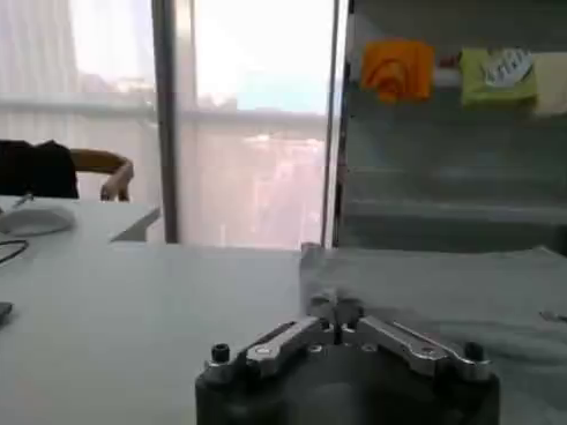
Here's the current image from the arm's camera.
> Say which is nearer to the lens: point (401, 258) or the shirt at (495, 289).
the shirt at (495, 289)
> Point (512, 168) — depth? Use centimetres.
135.6 centimetres
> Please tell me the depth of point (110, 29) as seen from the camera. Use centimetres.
161.2 centimetres
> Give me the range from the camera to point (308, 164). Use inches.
64.0 inches
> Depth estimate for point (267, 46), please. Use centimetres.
153.1 centimetres
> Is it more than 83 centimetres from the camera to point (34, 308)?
no
